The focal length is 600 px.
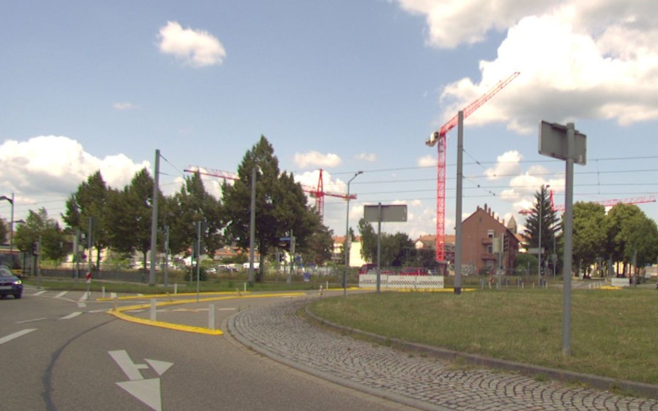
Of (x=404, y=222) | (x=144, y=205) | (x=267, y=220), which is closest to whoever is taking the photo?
(x=404, y=222)

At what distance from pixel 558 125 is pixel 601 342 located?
3.42 metres

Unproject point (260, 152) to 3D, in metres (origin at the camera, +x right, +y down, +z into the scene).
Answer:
(-7.00, -5.38, 65.38)

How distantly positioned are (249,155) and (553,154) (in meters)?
58.5

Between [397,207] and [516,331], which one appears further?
[397,207]

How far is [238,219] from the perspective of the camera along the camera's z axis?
63034 millimetres

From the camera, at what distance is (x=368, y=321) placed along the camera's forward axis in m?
12.9

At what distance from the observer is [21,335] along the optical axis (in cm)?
1370

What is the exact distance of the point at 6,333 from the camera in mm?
14323

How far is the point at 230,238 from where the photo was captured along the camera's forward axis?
6661cm

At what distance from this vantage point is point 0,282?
102 ft

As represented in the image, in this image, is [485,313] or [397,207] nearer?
[485,313]

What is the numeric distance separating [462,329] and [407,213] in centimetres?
1597

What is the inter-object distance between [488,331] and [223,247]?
58159 millimetres

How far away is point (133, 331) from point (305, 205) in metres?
50.7

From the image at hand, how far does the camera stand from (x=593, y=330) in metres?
10.3

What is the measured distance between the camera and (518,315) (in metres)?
13.7

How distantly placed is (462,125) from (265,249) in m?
39.1

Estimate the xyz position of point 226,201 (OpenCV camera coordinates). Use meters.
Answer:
(-10.12, -0.34, 62.81)

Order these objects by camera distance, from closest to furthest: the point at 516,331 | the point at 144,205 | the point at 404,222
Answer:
1. the point at 516,331
2. the point at 404,222
3. the point at 144,205

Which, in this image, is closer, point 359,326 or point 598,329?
point 598,329

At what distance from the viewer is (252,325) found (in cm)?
1419

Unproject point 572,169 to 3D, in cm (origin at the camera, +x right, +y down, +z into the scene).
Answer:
(340, -51, 804)
